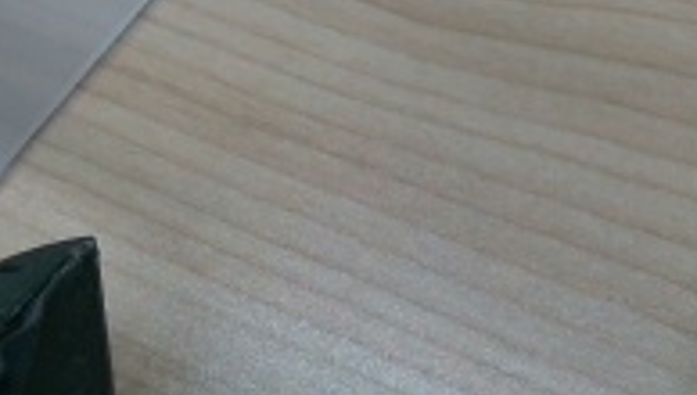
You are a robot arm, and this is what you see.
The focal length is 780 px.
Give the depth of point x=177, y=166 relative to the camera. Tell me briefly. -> 11.9 cm, roughly.
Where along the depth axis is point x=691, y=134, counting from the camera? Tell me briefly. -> About 11.9 cm.
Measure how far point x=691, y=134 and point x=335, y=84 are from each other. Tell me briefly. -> I'd say 5.6 cm.
